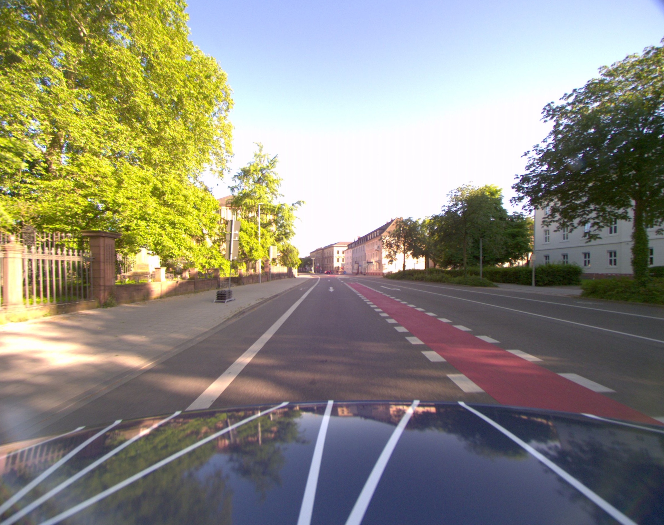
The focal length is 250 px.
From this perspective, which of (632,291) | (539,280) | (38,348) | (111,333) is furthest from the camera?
(539,280)

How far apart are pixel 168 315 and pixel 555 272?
28.8 metres

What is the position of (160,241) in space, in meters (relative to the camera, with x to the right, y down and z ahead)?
(-7.39, -0.86, 10.93)

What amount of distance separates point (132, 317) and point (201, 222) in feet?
21.7

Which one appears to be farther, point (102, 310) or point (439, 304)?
point (439, 304)

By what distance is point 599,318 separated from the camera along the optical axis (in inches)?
314

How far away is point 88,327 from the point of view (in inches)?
266

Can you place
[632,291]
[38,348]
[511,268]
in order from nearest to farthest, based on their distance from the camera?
[38,348] → [632,291] → [511,268]

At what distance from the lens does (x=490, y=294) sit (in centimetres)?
1576

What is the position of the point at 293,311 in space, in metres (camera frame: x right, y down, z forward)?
(-1.54, 1.98, 10.13)

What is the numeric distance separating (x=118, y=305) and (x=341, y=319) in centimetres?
862

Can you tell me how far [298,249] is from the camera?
49.9 meters

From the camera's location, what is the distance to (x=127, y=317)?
26.9 feet

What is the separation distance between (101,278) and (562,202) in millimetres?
21252

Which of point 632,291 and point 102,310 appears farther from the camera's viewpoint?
point 632,291

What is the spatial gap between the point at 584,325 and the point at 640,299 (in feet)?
24.4

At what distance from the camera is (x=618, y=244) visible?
30777 millimetres

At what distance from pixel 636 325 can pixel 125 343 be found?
43.6ft

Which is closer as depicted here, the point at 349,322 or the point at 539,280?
the point at 349,322

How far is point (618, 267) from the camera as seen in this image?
3069 centimetres

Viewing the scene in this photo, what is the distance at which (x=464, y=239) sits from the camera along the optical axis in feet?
84.9

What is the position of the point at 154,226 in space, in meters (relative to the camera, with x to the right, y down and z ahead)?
(-7.43, -1.49, 10.67)

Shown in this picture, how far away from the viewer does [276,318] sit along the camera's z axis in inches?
345
